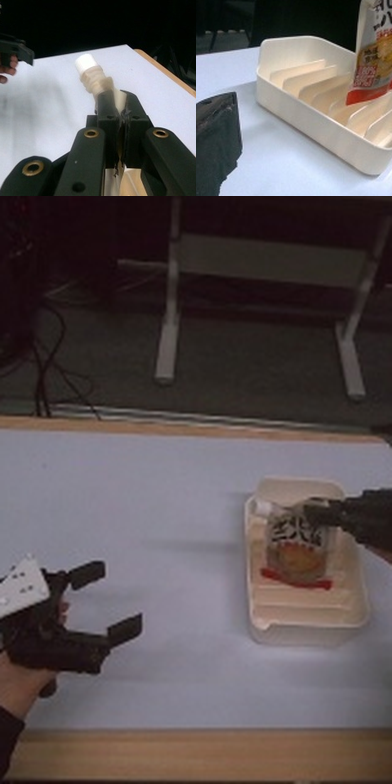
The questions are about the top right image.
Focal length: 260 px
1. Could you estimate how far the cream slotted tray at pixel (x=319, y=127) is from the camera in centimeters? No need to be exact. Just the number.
32
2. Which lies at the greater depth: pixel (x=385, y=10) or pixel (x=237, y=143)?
pixel (x=385, y=10)
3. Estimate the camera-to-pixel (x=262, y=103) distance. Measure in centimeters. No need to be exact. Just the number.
39
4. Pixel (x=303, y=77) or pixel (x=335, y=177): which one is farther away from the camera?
pixel (x=303, y=77)
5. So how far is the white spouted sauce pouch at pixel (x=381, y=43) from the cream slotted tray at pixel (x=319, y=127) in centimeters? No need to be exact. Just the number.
12
